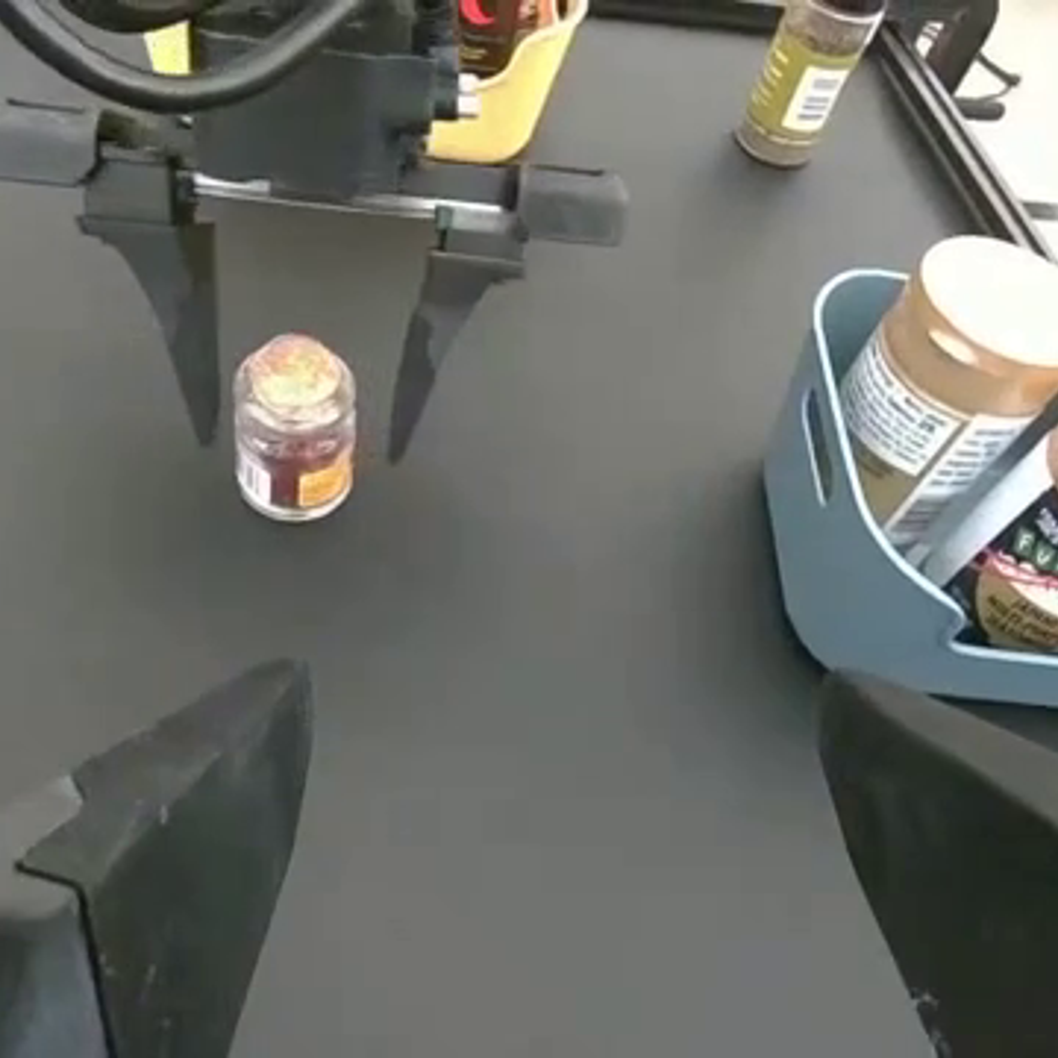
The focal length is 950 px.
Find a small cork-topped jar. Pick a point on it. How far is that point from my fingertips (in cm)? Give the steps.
Where the fingertips would meet: pixel (579, 693), depth ≈ 10.9 cm
Small cork-topped jar: pixel (289, 433), depth ≈ 30.3 cm
Ahead = object depth - fingertip depth = 30.3 - 10.9 = 19.4 cm
Right of the fingertips ≈ -7.3 cm
Down from the fingertips ≈ -5.0 cm
Distance = √(ahead² + right² + down²) = √(19.4² + (-7.3)² + (-5.0)²) = 21.3 cm
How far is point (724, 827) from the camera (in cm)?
30.1
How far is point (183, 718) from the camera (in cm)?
8.5
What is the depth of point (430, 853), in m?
0.280
